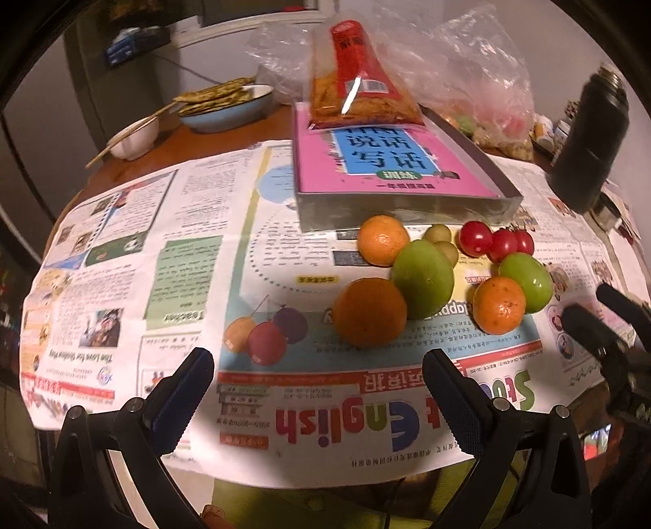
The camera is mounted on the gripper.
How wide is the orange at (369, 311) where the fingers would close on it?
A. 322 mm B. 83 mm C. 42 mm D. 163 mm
C
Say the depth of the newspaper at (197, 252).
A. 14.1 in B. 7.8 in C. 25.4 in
B
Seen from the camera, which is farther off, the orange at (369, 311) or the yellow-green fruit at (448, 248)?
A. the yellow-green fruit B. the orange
A
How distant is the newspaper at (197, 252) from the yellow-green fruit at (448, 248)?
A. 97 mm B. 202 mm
B
